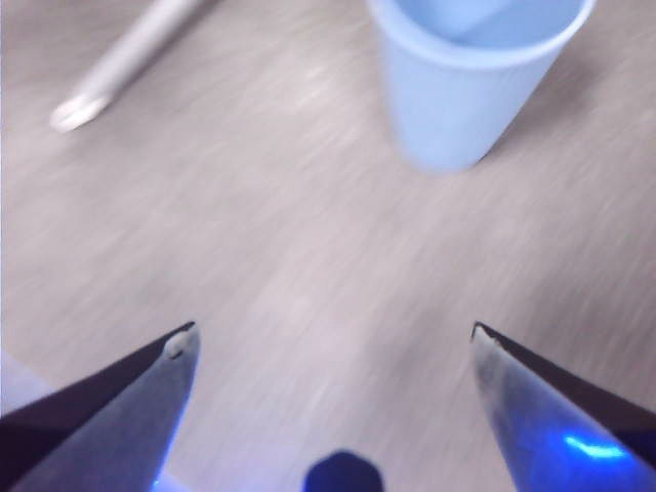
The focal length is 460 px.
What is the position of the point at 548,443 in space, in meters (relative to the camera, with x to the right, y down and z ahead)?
(0.044, 0.041, 0.096)

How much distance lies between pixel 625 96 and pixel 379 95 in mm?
143

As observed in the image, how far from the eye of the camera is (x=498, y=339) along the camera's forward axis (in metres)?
0.119

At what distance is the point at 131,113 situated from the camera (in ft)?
0.966

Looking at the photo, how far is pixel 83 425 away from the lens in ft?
0.260

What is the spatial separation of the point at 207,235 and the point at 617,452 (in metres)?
0.226

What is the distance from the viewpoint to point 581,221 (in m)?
0.248

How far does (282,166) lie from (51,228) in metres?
0.140

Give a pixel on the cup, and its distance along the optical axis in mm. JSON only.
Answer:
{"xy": [465, 78], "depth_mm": 171}

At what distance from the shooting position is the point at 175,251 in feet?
0.860

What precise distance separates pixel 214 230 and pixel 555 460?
21.2 cm

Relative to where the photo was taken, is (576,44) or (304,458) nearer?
(304,458)

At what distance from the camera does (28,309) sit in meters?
0.258

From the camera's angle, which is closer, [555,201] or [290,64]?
[555,201]

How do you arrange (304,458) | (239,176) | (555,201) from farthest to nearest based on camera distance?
(239,176), (555,201), (304,458)

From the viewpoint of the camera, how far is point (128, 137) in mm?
289

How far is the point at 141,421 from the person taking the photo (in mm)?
99

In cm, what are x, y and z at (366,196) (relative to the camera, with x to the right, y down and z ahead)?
(1.7, -2.8, 26.4)
